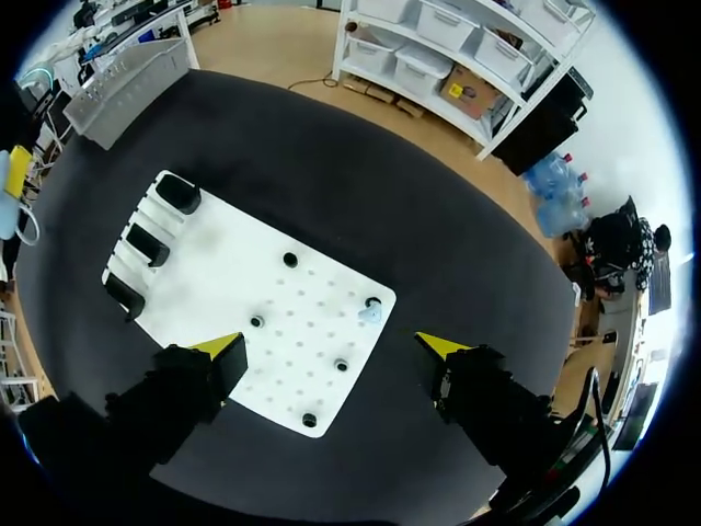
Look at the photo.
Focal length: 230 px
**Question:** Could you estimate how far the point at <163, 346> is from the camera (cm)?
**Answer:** 16.6 centimetres

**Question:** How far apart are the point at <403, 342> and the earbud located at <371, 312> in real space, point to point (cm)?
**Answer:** 6.2 centimetres

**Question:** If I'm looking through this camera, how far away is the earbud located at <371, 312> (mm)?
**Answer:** 168 millimetres

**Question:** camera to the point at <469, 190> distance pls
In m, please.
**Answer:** 0.253 metres

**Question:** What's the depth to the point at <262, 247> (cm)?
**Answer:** 20.0 centimetres

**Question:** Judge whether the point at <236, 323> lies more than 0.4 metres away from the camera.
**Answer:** No

